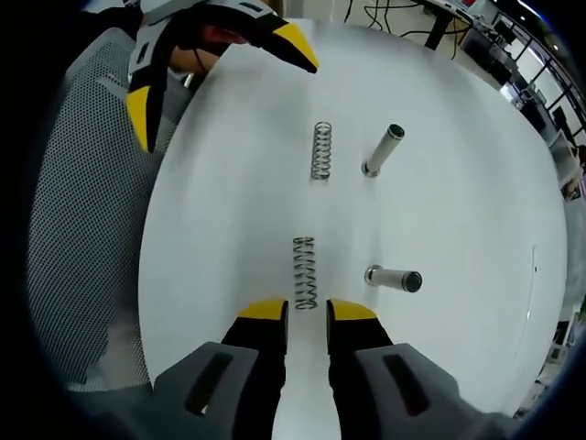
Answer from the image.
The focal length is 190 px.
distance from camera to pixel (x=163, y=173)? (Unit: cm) Maybe 15.6 cm.
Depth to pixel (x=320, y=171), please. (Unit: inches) The camera is 6.1 in from pixel (x=320, y=171).
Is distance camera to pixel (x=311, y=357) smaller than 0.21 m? yes
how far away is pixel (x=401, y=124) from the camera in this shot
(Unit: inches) Pixel (x=401, y=124) sits about 6.8 in away.
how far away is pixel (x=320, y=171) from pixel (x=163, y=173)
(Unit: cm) They're about 15.3 cm apart.
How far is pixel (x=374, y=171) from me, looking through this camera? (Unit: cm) Somewhere near 15.3 cm.
